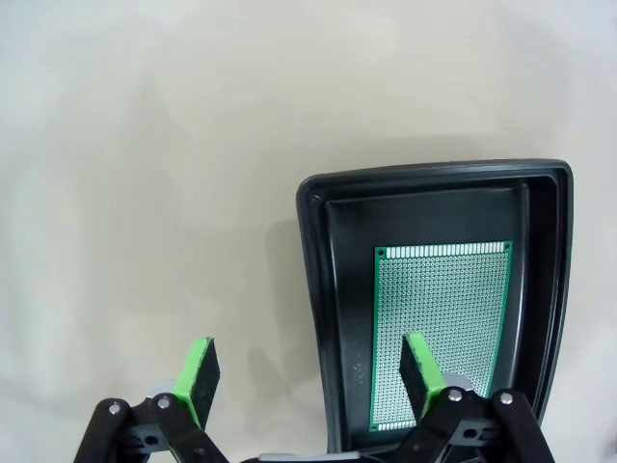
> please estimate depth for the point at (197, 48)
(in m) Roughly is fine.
Looks like 0.15 metres.
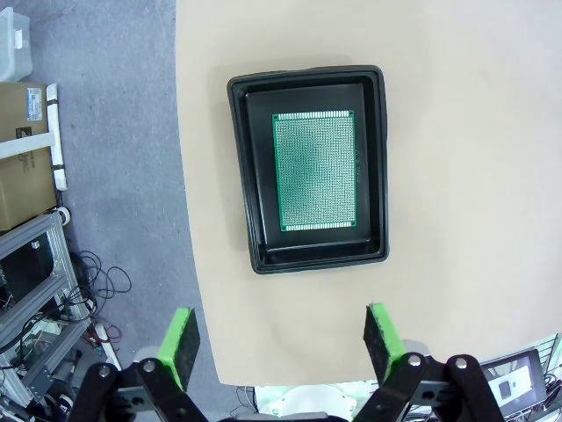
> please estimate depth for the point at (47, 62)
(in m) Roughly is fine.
Looks like 1.03 metres.
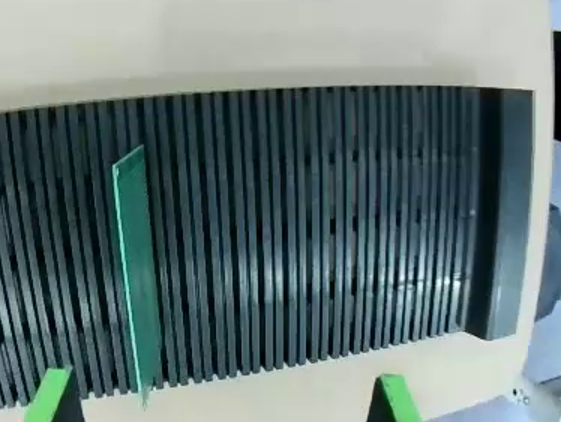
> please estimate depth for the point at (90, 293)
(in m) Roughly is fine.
Looks like 0.29 metres.
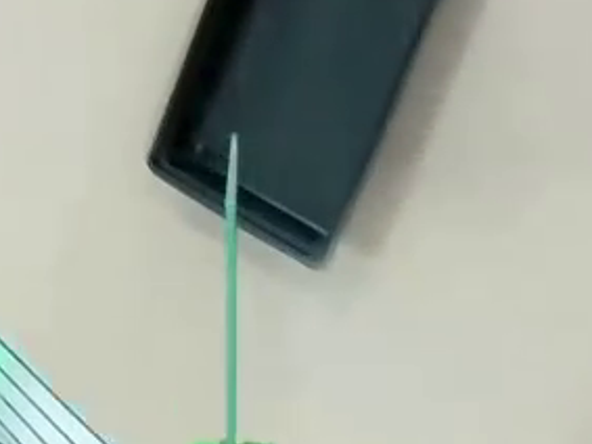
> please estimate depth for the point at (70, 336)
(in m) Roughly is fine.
Looks like 0.53 metres.
